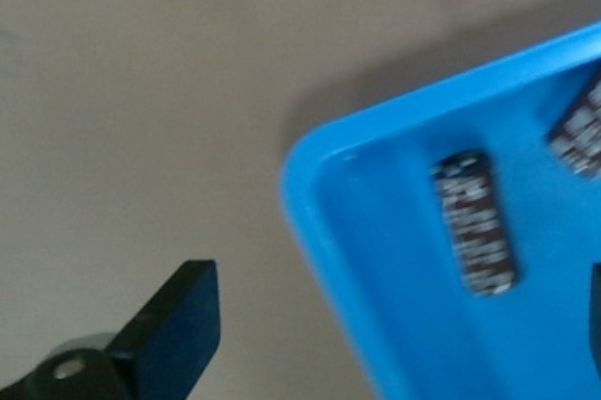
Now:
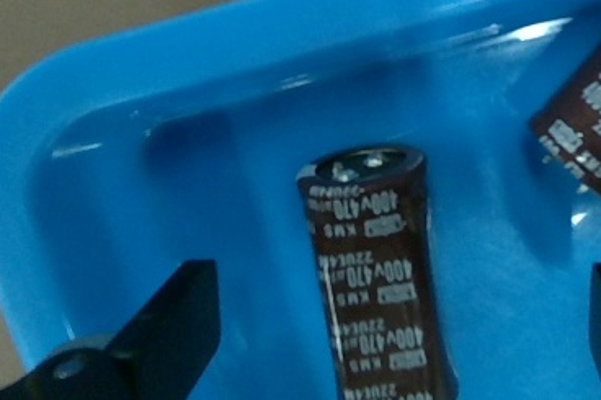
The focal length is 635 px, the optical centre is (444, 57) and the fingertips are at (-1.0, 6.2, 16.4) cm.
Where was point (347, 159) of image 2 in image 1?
[453, 162]
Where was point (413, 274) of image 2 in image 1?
[495, 215]
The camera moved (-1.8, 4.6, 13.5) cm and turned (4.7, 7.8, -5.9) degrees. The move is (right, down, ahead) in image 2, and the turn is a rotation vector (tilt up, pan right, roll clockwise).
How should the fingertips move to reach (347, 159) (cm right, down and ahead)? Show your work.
Same point in image 1: (453, 162)
Lens distortion: small
With the camera's turn undone = (453, 162) rotated by (-4.7, -7.8, 5.9) degrees = (352, 213)
Parallax in y = 213 − 159 = 54 px
Pixels from centre = 213 − 57 = 156 px
Depth = (focal length × move down − pixels from centre × move ahead) / parallax = (635 × 4.6 − 156 × 13.5) / 54 = (2921 − 2106) / 54 = 815 / 54 = 15.1 cm
Right of the camera = (x − centre x) × depth / focal length = (347 − 444) × 15.1 / 635 = -2.3 cm
Down from the camera = (y − centre y) × depth / focal length = (159 − 57) × 15.1 / 635 = 2.4 cm
From the fingertips = (right, down, depth) − fingertips = (-2.3, 2.4, 15.1) − (-1.0, 6.2, 16.4) = (-1.3, -3.8, -1.3) cm
If I closed now, would that point be between the fingertips? no
